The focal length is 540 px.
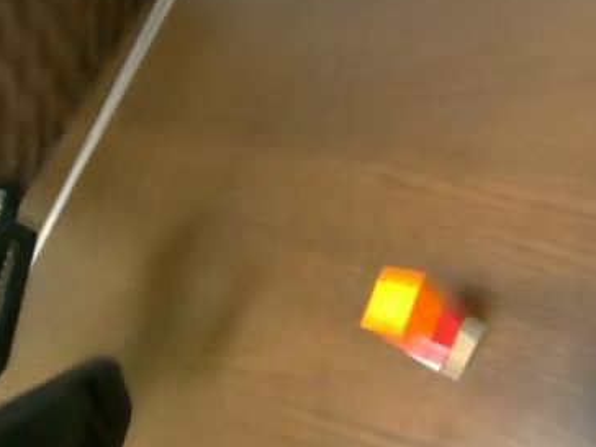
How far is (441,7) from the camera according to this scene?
18.41 inches

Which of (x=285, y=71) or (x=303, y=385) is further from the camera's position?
(x=285, y=71)

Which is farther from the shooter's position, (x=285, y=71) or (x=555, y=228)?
(x=285, y=71)

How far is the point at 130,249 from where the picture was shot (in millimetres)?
630

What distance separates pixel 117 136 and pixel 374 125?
1.540 feet

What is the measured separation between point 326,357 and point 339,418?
0.044 m

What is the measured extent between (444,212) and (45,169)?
0.770m

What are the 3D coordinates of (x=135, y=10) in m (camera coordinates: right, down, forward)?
(-0.285, -0.380, 1.014)

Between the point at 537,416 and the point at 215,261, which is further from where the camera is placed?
the point at 215,261

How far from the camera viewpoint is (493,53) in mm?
402

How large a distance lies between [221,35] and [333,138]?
0.334m

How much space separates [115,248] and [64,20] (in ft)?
1.678

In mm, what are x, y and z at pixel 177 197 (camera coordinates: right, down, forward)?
(-128, -29, 616)

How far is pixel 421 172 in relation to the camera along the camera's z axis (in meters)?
0.397

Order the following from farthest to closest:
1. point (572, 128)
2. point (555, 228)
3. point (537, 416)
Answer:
point (572, 128) → point (555, 228) → point (537, 416)

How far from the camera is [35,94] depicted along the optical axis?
38.33 inches

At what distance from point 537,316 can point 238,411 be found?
23.4 centimetres

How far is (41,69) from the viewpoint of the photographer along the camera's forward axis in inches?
38.15

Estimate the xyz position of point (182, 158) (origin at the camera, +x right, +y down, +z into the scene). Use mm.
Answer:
(-130, -76, 649)

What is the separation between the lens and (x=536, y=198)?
0.319 metres

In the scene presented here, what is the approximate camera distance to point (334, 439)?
0.343m

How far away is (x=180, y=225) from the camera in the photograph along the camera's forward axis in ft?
1.915

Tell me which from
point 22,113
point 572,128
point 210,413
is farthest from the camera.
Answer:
point 22,113
